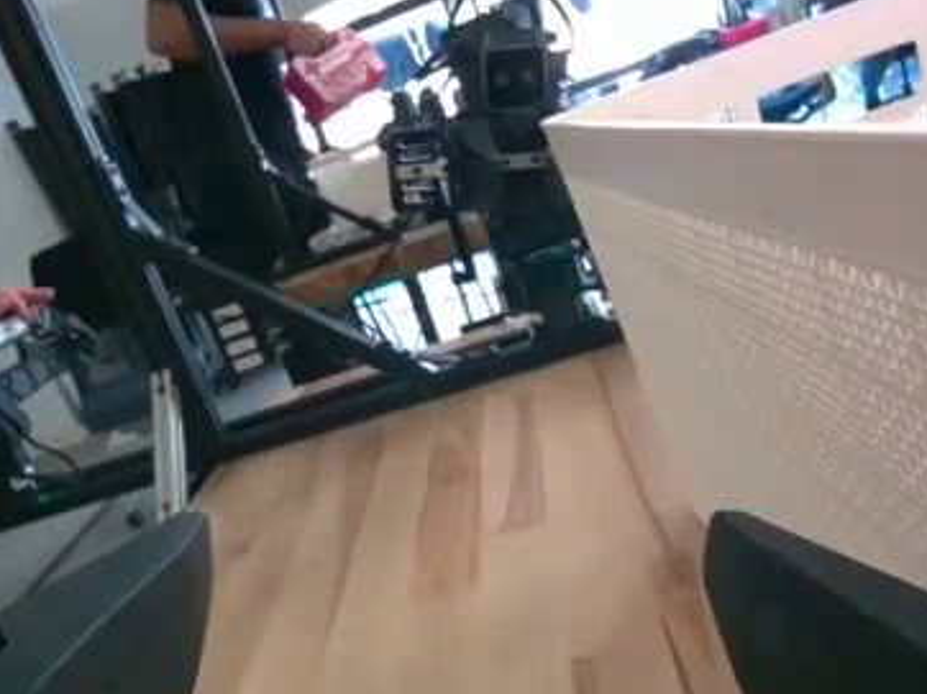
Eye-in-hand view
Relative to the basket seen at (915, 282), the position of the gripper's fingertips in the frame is lower.
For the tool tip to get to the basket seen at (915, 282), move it 7 cm right, 3 cm up and 3 cm forward.
